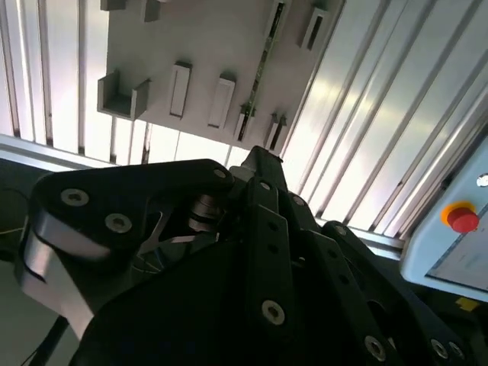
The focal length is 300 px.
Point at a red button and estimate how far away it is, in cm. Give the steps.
Pixel: (463, 220)
Endpoints: (454, 229), (472, 211)
Size in pixels = √((472 − 454)² + (229 − 211)²) = 25 px
Actual size ≈ 2.8 cm
Depth = focal length × actual size ÷ size in pixels = 300 × 2.8 ÷ 25 = 33.6 cm
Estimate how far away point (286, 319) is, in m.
0.066
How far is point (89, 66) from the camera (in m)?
0.321
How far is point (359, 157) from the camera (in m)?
0.361
